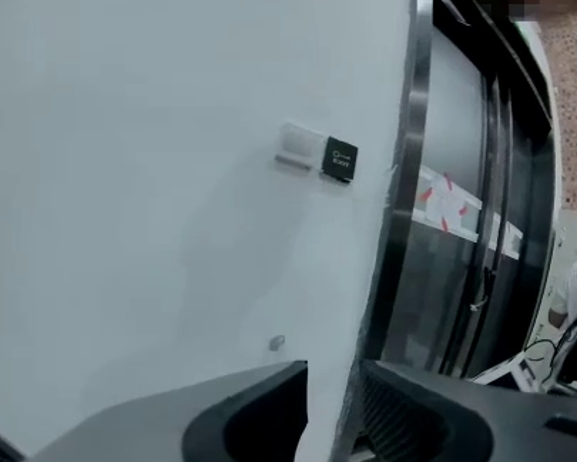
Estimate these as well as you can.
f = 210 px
[request] Check whether the surface at (328, 194) lies at a greater depth than the surface at (439, 99). Answer in JSON.
[reply] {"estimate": false}
[request] how far away is the wall switch @ (314, 156) from the camera in this shot
Measure in cm. Answer in JSON.
[reply] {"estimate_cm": 47.1}
